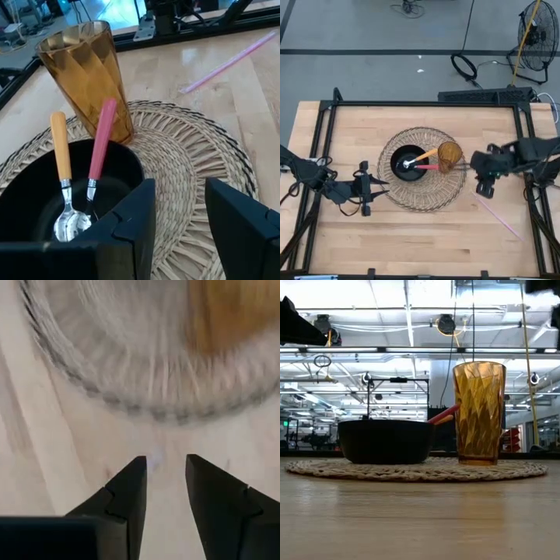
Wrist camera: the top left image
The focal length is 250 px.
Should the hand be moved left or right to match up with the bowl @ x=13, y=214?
left
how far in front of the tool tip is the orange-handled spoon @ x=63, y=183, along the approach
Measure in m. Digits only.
0.144
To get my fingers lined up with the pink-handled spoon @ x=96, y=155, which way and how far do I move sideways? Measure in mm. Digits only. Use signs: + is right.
-77
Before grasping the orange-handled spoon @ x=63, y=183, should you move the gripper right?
no
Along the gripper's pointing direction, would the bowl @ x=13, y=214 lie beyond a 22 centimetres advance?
no
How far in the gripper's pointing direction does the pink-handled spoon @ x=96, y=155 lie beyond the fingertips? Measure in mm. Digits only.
163
